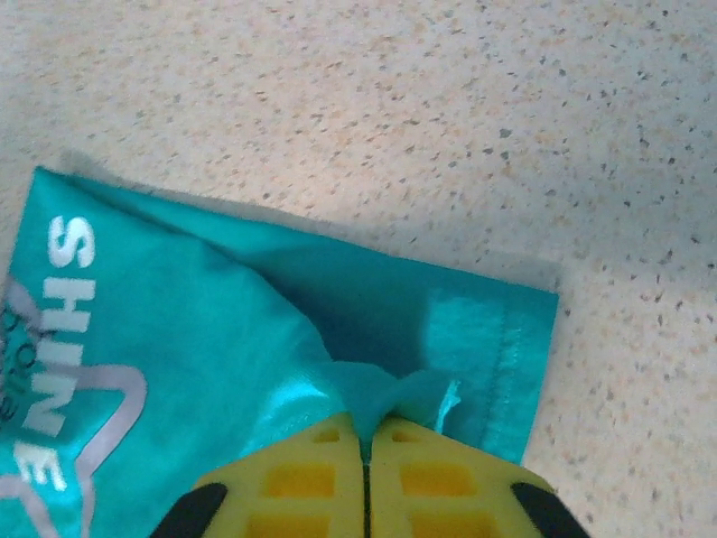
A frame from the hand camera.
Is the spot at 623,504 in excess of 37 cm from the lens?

No.

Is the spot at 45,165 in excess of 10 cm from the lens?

Yes.

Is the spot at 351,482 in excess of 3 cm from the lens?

Yes.

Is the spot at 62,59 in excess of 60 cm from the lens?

No.

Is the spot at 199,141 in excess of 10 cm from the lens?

Yes.

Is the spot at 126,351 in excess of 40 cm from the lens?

No.

